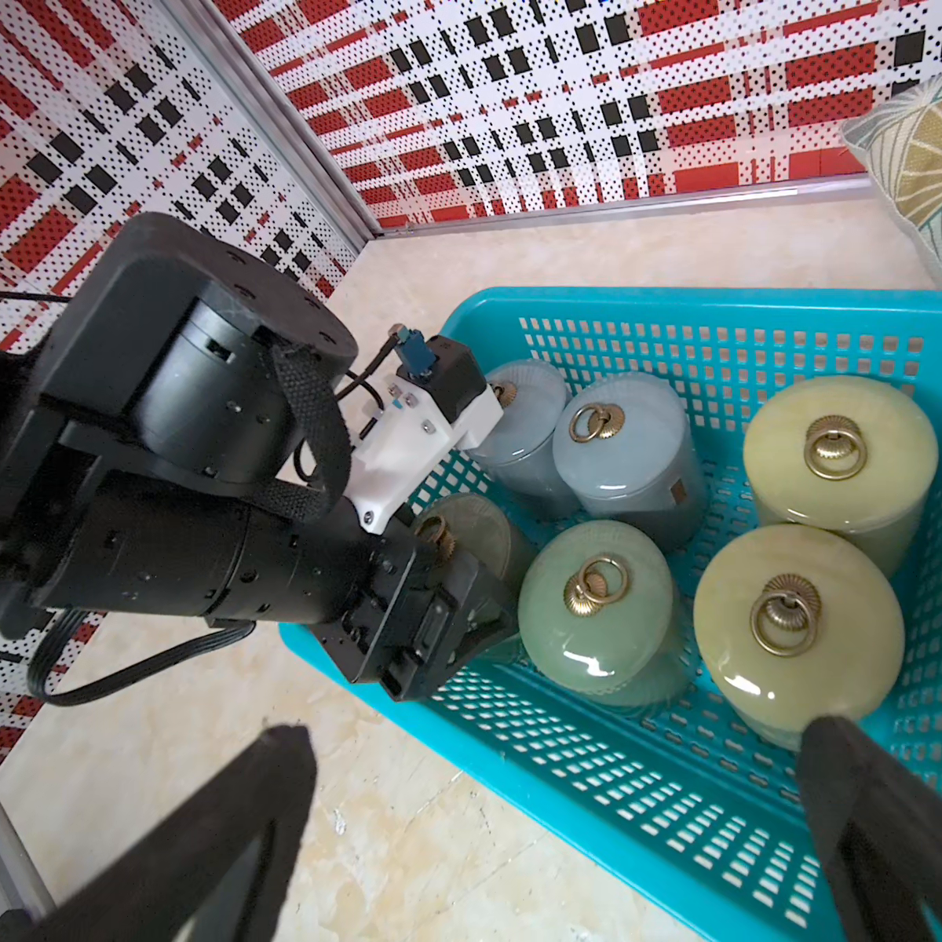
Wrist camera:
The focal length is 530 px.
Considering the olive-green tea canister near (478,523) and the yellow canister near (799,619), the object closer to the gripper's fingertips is the yellow canister.
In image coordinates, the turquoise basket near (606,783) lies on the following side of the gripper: right.
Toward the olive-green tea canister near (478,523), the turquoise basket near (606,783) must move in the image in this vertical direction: up.
